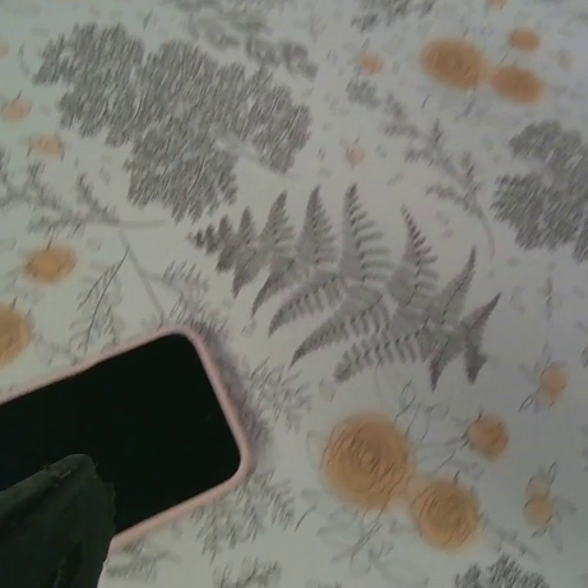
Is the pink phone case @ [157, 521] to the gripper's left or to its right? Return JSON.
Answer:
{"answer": "left"}
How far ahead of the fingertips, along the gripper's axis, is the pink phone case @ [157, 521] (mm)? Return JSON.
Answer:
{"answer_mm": 84}
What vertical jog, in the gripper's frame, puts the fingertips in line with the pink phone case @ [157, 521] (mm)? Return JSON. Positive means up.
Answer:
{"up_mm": -108}
